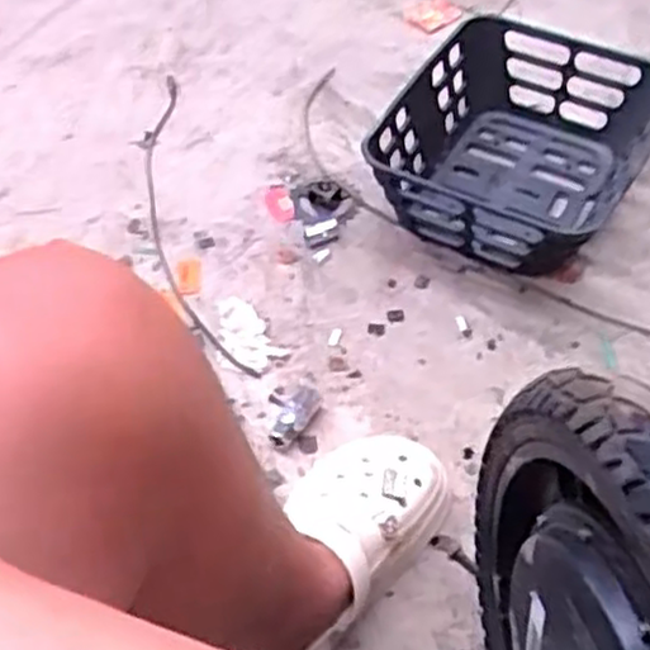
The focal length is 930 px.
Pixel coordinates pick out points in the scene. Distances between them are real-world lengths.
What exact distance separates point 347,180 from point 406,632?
0.594 metres

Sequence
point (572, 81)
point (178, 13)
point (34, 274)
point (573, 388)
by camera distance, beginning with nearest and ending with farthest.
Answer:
1. point (34, 274)
2. point (573, 388)
3. point (572, 81)
4. point (178, 13)

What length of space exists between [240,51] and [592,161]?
1.663ft

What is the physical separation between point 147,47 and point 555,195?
1.997 feet

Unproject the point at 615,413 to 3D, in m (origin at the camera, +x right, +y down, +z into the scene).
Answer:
(0.151, 0.046, 0.489)

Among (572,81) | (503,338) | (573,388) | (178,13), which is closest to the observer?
(573,388)

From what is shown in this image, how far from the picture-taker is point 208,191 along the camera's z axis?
1151mm

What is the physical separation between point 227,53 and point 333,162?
0.261m

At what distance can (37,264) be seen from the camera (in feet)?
1.149

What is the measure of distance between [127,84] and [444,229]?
0.498 metres

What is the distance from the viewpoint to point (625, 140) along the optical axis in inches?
45.42

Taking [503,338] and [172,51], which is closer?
[503,338]

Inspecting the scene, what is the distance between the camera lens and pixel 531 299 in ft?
3.459

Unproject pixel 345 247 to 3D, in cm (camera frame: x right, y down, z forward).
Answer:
(2.3, -9.0, 108.9)

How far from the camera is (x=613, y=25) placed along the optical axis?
143.6 centimetres

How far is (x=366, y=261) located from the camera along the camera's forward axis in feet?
3.534

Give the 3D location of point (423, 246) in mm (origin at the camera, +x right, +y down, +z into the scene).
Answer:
(113, -90, 1078)

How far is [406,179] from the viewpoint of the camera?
3.516 feet

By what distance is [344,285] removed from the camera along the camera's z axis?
3.463ft

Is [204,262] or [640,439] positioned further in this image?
[204,262]

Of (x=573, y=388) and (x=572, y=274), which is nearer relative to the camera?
(x=573, y=388)

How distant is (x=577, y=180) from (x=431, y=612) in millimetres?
605

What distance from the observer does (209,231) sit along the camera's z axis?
3.630ft
